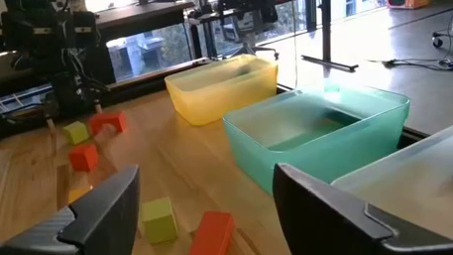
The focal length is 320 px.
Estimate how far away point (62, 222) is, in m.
0.07
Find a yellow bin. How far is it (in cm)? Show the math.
Location: (225, 85)
Opposite edges: (174, 104), (277, 71)
Span in pixels = √((277 − 174)² + (104 − 71)²) = 108 px
True span ≈ 19.1 cm
Depth = focal length × true span ÷ span in pixels = 320 × 19.1 ÷ 108 = 56.6 cm
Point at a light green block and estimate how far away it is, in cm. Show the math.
Location: (159, 220)
Opposite edges: (153, 200), (163, 240)
Span in pixels = √((163 − 153)² + (240 − 200)²) = 41 px
True span ≈ 4.1 cm
Depth = focal length × true span ÷ span in pixels = 320 × 4.1 ÷ 41 = 32.0 cm
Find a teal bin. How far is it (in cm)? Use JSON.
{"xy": [319, 144], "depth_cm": 32.2}
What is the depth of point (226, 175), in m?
0.41
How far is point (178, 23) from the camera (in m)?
1.21
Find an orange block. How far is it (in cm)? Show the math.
Location: (211, 239)
Opposite edges: (195, 237), (227, 246)
Span in pixels = √((227 − 195)² + (246 − 237)²) = 33 px
True span ≈ 3.1 cm
Depth = focal length × true span ÷ span in pixels = 320 × 3.1 ÷ 33 = 30.1 cm
